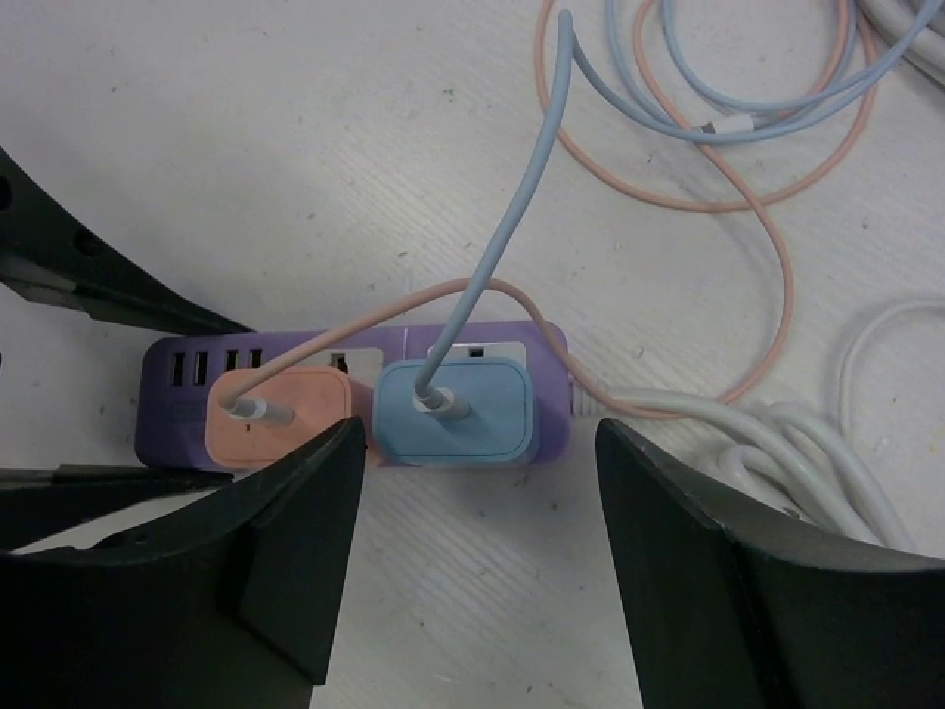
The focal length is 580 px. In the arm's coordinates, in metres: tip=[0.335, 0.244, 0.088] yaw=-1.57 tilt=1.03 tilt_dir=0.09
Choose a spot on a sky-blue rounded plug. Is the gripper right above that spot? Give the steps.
Sky-blue rounded plug: pixel (455, 423)
Spot straight below the gripper: (478, 433)
Gap right in the image ~ -0.005 m
Gap up in the image ~ 0.002 m
Image right, in the arm's axes = (cos(yaw), sin(yaw)) = (cos(-1.57), sin(-1.57)) = (0.001, -1.000)
Image up, in the arm's axes = (-sin(yaw), cos(yaw)) = (1.000, 0.001)
Move = gap right * image right + gap up * image up = -0.005 * (0.001, -1.000) + 0.002 * (1.000, 0.001) = (0.002, 0.005) m
Target = tip + move = (0.335, 0.244) + (0.002, 0.005) = (0.337, 0.249) m
Distance to move = sqrt(0.002**2 + 0.005**2) = 0.005 m
Lined up (within 0.02 m)? 0.005 < 0.02, so yes
